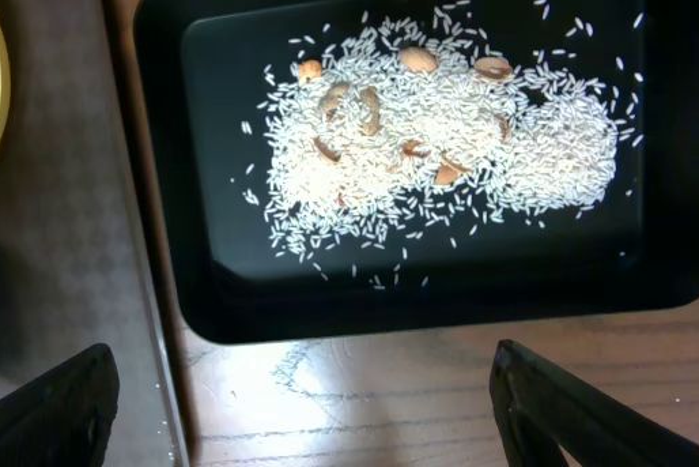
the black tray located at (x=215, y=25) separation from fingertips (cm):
21
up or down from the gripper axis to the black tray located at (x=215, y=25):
up
